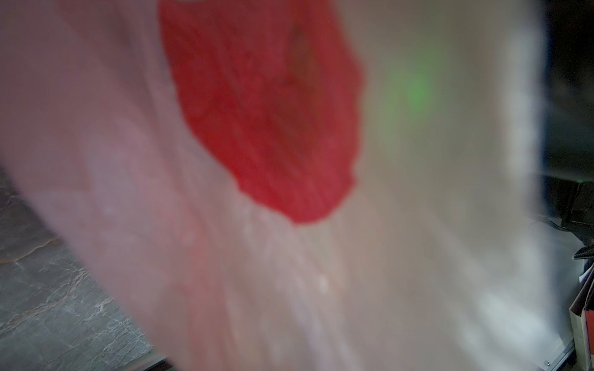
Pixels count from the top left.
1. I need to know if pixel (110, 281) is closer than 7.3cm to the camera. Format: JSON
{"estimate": false}
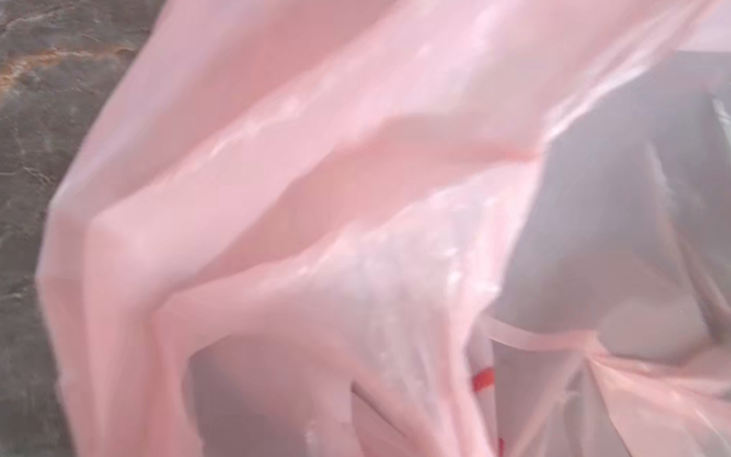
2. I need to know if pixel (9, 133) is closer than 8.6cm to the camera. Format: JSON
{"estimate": false}
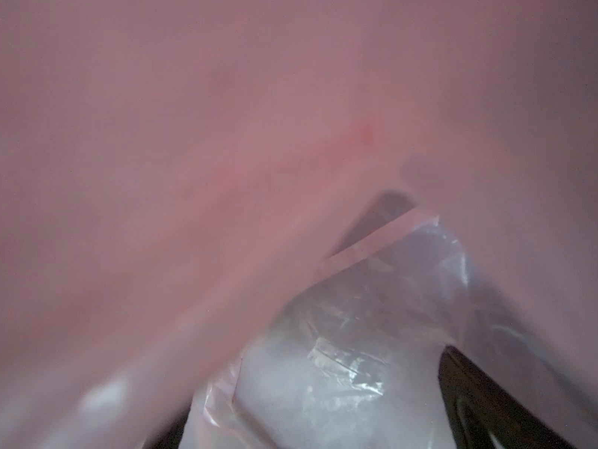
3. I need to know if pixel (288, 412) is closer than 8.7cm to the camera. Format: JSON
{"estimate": false}
